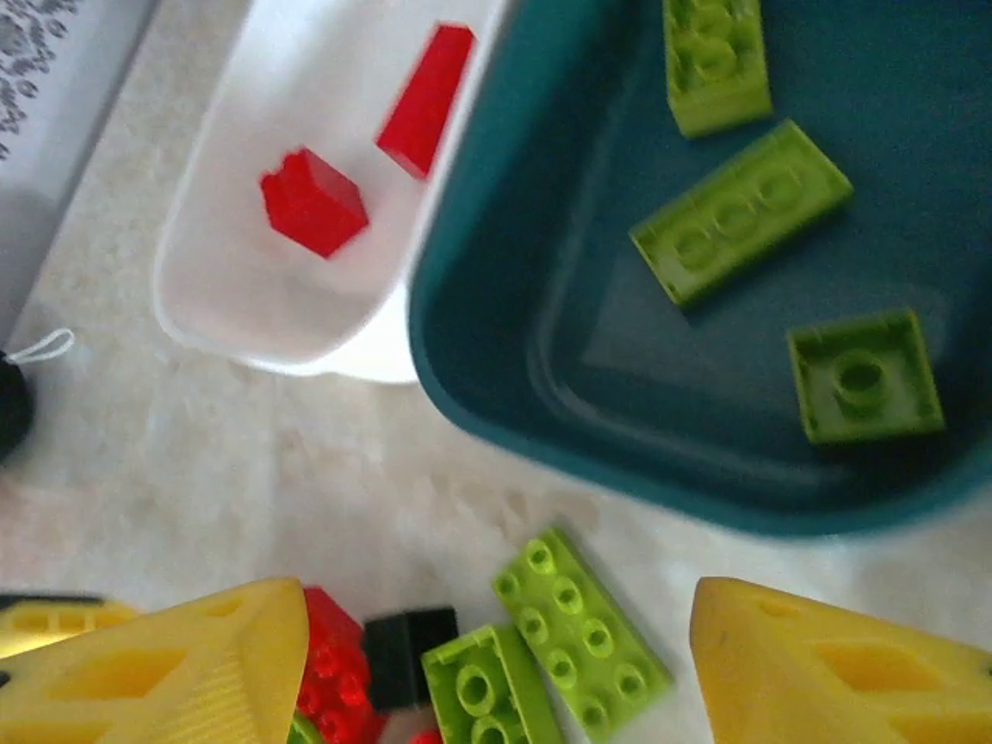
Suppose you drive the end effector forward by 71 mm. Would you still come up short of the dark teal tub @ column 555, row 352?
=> yes
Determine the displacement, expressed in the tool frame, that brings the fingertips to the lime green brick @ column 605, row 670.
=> 34 mm right, 93 mm down and 63 mm forward
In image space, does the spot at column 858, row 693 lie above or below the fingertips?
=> below
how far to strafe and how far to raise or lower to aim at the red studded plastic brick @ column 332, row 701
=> 61 mm left and 134 mm down
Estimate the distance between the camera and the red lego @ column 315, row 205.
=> 287 mm
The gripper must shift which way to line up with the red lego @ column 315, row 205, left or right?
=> left
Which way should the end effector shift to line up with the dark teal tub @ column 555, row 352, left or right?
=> right
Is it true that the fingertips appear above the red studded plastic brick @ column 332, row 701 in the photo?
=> yes
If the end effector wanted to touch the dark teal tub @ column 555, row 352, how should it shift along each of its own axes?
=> 23 mm right, 21 mm down and 149 mm forward
